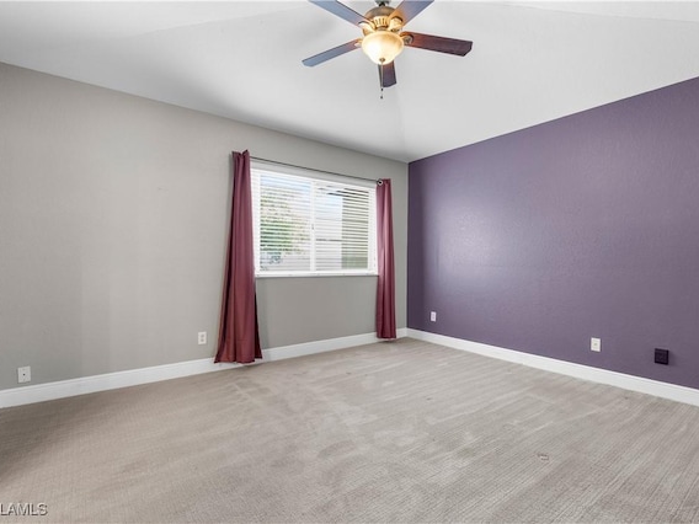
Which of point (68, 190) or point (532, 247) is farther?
point (532, 247)

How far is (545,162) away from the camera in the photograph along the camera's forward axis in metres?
3.76

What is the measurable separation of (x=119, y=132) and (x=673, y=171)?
465 cm

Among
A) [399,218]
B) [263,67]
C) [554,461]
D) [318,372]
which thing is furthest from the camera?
[399,218]

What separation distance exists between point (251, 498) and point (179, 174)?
2838mm

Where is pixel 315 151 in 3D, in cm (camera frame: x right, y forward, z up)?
(-40, 432, 130)

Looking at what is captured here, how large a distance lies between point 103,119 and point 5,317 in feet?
5.60

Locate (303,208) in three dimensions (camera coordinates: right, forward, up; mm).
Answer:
(-539, 4296, 629)

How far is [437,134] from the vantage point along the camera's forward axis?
415 centimetres

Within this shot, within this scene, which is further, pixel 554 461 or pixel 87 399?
pixel 87 399

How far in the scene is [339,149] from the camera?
4.54m

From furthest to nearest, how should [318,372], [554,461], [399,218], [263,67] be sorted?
[399,218] > [318,372] > [263,67] > [554,461]

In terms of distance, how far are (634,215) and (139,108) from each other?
175 inches

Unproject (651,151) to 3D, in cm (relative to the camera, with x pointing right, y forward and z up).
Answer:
(257, 306, 94)

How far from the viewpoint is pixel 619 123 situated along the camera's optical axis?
127 inches

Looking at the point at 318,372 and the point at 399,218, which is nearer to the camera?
the point at 318,372

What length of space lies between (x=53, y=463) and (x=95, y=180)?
212 centimetres

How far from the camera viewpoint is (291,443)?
219 centimetres

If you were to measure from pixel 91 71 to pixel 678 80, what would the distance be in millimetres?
4619

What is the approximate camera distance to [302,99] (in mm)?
3268

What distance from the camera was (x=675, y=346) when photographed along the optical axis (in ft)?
9.58

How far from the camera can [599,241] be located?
132 inches

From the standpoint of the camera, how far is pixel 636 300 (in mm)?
3137
